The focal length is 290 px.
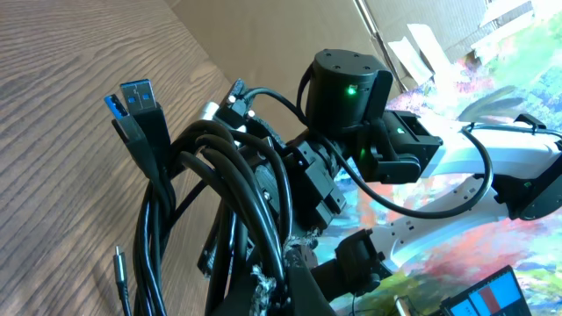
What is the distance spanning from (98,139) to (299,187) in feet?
0.777

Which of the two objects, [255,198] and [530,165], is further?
[530,165]

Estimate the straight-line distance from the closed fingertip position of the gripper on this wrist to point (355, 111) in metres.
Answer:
0.194

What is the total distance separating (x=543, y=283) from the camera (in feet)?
5.061

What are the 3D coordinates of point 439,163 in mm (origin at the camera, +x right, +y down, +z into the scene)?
(177, 6, 319)

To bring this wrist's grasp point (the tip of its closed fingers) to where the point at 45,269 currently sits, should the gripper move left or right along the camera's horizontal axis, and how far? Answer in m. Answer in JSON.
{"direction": "left", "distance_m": 0.172}

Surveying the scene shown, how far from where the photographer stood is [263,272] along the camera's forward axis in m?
0.072

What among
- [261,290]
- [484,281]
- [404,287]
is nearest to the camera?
[261,290]

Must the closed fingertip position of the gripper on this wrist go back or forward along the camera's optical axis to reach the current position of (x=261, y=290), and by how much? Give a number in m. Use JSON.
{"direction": "back", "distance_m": 0.031}

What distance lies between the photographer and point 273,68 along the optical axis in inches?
33.68

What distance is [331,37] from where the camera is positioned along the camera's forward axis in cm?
82.4

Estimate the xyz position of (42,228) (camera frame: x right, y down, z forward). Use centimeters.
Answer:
(-18.5, 5.4, 21.8)

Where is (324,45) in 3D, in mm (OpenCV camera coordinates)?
(124, -332, 833)

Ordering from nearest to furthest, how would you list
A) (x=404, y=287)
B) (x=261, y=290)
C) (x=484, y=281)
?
1. (x=261, y=290)
2. (x=484, y=281)
3. (x=404, y=287)

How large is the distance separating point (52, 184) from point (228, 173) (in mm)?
239

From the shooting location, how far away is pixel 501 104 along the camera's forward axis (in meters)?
1.004

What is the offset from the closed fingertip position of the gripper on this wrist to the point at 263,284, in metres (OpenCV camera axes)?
(-0.003, -0.004, -0.028)

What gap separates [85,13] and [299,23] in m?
0.536

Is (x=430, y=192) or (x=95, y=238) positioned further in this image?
(x=430, y=192)

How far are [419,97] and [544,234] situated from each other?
1.068 metres

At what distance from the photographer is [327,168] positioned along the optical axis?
26.4 centimetres

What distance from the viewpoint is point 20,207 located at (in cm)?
21.3

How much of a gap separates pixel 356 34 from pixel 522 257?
1.460m

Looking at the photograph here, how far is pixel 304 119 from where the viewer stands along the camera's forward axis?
0.284 meters

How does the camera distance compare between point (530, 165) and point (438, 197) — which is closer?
point (530, 165)

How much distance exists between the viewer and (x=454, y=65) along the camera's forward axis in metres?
0.914

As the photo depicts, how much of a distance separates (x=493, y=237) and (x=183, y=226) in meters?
1.546
